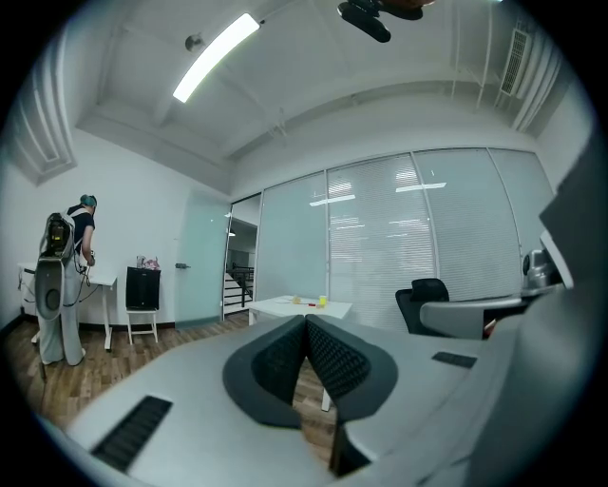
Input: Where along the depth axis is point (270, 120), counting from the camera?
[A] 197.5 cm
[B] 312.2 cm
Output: [A] 197.5 cm
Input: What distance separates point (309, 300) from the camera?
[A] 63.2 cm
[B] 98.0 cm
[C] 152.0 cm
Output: [C] 152.0 cm
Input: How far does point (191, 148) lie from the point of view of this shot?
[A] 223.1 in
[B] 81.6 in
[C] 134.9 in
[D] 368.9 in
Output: [B] 81.6 in
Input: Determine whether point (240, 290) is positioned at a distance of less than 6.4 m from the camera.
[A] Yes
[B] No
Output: [A] Yes
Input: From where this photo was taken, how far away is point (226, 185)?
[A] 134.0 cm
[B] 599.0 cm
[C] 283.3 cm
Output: [C] 283.3 cm
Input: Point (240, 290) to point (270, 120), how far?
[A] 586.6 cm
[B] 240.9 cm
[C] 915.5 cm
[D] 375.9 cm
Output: [D] 375.9 cm
